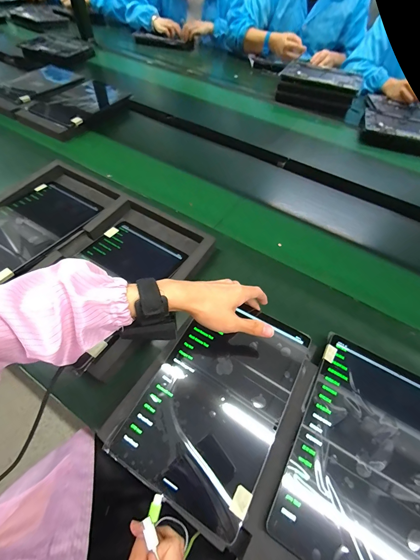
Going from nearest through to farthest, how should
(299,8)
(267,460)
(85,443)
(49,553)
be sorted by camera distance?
1. (267,460)
2. (49,553)
3. (85,443)
4. (299,8)

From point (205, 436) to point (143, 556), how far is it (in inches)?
4.52

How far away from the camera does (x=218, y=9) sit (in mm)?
1156

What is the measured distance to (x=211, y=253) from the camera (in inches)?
19.62

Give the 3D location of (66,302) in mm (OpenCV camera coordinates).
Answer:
(-137, 21, 248)

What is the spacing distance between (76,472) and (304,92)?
1.160 metres

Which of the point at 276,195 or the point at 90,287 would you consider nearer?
the point at 90,287

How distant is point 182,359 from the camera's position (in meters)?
0.362

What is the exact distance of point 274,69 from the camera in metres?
1.055

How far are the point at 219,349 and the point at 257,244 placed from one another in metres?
0.253

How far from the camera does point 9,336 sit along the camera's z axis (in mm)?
237

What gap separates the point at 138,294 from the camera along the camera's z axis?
282 mm

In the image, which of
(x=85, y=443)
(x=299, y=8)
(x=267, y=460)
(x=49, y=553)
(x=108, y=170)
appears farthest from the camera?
(x=299, y=8)

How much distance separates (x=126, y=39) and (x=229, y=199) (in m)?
1.179

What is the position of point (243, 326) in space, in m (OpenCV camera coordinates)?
(0.042, 0.057, 0.320)

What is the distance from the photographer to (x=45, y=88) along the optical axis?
829 mm

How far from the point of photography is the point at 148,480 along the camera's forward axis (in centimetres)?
29.1

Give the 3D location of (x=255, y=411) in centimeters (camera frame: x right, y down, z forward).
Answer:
(5.7, 16.7, 32.9)

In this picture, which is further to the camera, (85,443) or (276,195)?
(276,195)

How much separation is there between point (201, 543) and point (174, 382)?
0.965ft

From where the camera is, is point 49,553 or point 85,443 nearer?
point 49,553

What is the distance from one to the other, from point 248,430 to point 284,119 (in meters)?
0.908

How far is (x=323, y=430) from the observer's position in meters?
0.319
